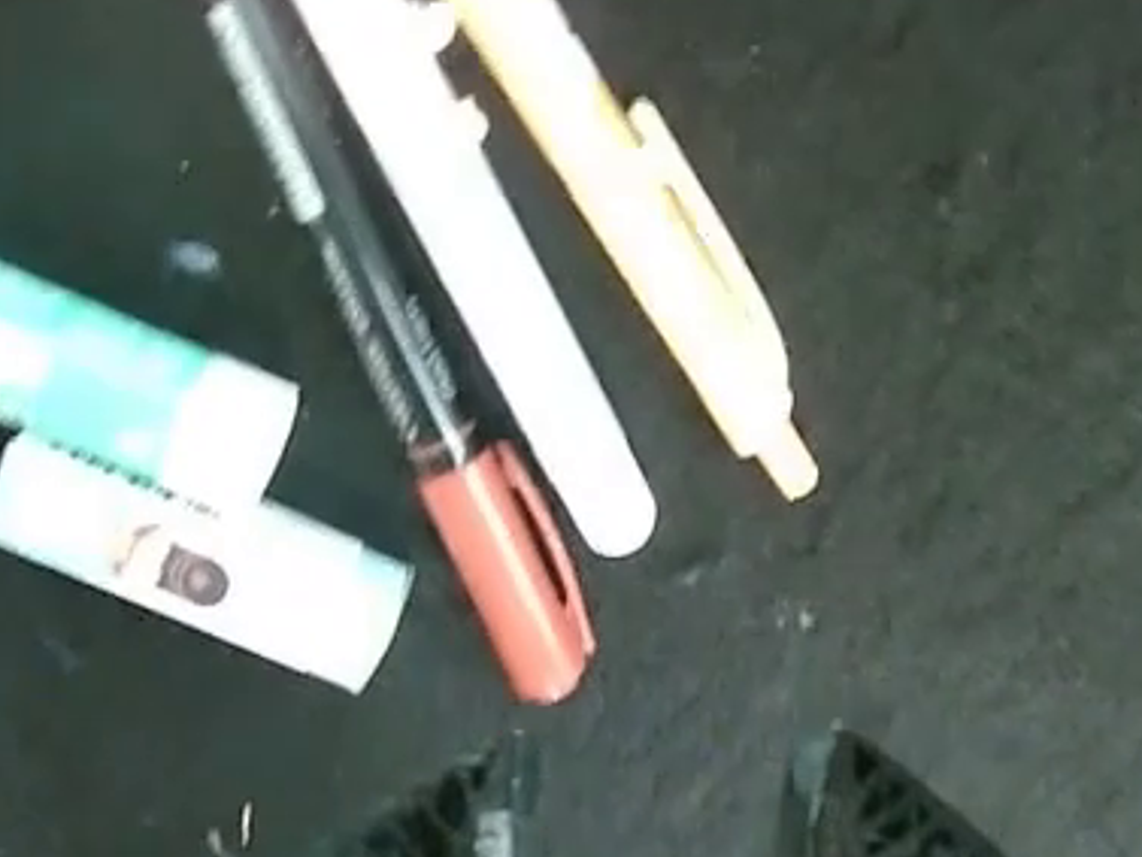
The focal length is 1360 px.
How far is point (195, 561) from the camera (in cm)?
20.3
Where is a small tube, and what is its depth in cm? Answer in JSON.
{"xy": [192, 564], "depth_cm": 20.3}
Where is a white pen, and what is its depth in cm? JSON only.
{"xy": [452, 222], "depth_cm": 19.0}
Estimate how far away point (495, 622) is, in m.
0.22
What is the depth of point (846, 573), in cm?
22.5
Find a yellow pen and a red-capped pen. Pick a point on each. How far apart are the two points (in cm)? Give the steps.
Yellow pen: at (601, 195), depth ≈ 19.1 cm
Red-capped pen: at (374, 313), depth ≈ 19.6 cm
Difference across the image ≈ 3.6 cm
Depth difference = 19.6 - 19.1 = 0.5 cm
Total distance = √(difference across the image² + depth difference²) = √(3.6² + 0.5²) = 3.6 cm
